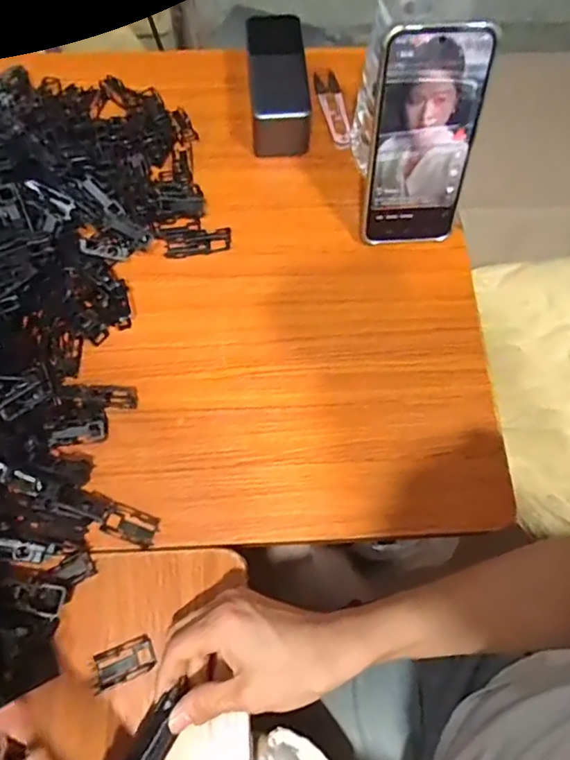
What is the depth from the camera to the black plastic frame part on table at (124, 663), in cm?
36.5
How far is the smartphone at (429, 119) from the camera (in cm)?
42.4
